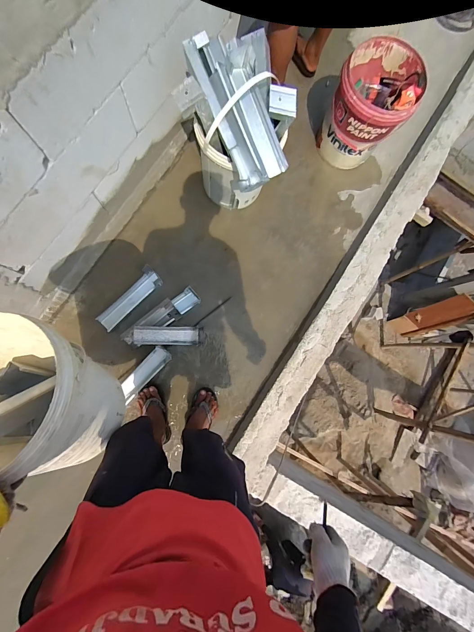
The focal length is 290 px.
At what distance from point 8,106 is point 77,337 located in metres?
0.804

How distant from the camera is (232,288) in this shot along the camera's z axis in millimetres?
1278

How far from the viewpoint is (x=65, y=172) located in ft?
2.682

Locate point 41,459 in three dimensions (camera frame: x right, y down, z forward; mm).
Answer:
(-342, 251, 503)

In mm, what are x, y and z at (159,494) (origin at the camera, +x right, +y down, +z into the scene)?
(-133, 306, 492)

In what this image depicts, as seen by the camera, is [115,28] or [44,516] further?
[44,516]

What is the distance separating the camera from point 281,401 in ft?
3.885

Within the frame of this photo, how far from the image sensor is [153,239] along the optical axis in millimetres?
1252

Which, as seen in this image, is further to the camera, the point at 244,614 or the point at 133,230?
the point at 133,230

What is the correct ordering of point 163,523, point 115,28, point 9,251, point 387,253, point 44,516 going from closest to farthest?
point 163,523, point 115,28, point 9,251, point 44,516, point 387,253

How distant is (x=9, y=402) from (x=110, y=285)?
25.57 inches

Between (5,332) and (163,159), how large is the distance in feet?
3.131

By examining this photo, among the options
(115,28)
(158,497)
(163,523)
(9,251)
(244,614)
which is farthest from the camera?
(9,251)

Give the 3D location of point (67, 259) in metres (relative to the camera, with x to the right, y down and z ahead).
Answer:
(-0.636, -0.214, 1.079)

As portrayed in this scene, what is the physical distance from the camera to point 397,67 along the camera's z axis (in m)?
1.121

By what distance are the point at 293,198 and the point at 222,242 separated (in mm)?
418

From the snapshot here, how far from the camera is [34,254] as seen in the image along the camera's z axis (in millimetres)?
911

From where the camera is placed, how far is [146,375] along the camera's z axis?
1.173 metres

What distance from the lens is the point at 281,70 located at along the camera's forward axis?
1.067 meters

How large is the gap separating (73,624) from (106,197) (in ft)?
3.666

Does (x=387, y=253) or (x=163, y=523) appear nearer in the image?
(x=163, y=523)

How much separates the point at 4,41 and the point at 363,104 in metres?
1.053

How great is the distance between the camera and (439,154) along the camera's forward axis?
138.7cm
